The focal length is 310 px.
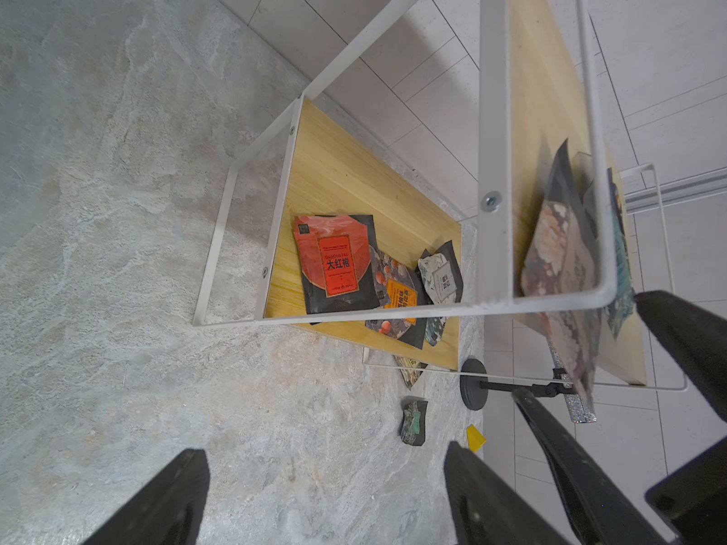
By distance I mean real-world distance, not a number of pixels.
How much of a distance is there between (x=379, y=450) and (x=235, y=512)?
0.247 metres

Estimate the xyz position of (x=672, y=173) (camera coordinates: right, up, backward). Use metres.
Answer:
(0.583, 0.175, -0.666)

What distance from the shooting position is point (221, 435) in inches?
12.94

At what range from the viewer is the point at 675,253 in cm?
68.4

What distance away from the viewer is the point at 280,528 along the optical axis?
0.363 metres

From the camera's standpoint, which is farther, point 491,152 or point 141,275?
point 141,275

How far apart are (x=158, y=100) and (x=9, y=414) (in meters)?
0.322

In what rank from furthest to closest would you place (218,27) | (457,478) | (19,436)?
(218,27) > (19,436) > (457,478)

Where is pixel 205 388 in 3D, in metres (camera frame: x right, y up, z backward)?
(-0.180, -0.124, -0.323)

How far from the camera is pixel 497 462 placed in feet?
2.519

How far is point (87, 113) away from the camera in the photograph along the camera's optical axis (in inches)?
11.07

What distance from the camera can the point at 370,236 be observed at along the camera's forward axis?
1.012ft

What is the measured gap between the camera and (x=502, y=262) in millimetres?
112

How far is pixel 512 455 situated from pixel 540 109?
0.811 m

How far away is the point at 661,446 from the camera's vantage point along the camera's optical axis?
0.610m

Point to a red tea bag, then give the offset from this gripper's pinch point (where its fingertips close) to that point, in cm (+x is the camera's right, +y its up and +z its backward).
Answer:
(335, 265), offset (-1.6, 6.0, -17.4)

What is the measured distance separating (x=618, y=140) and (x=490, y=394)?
0.573 meters

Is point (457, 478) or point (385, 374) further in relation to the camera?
point (385, 374)
